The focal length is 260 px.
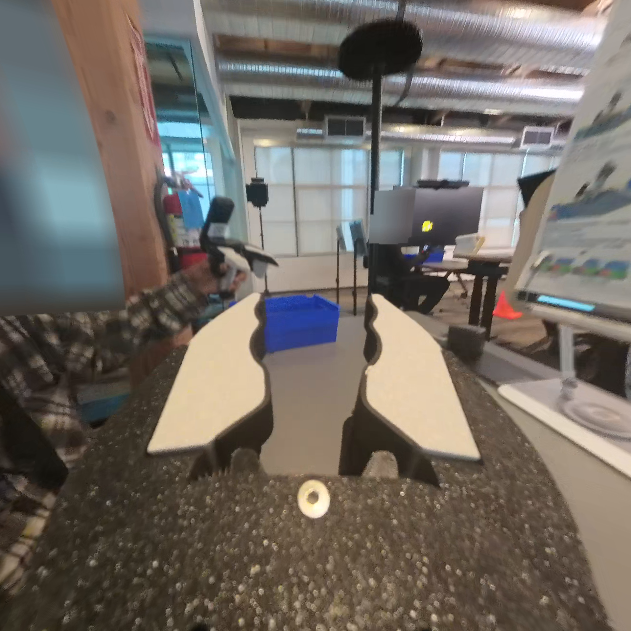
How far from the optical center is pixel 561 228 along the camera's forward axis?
40.9cm

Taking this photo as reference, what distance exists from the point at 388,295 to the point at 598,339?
1.50 metres

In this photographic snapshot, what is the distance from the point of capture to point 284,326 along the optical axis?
673 millimetres

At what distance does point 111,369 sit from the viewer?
520 millimetres

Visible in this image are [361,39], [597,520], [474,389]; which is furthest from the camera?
[361,39]

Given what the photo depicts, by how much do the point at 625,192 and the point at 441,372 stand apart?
0.47 meters

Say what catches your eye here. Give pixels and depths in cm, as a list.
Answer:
- blue bin (300, 324): 68.4 cm
- disc (381, 49): 122.0 cm
- small black box (466, 341): 64.0 cm

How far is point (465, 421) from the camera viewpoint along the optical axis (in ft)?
0.22

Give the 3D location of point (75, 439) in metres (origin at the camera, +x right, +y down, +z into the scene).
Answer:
(-0.306, 0.159, 0.338)

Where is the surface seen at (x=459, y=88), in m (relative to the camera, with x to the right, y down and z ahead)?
(1.752, -2.766, 3.226)

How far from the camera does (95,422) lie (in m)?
0.51

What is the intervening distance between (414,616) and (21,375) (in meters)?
0.46

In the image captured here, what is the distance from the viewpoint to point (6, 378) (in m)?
0.29

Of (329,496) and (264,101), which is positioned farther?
(264,101)

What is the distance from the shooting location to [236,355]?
0.286 ft

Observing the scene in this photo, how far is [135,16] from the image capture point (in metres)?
0.76

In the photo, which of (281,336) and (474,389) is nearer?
(474,389)

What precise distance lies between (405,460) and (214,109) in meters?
3.64
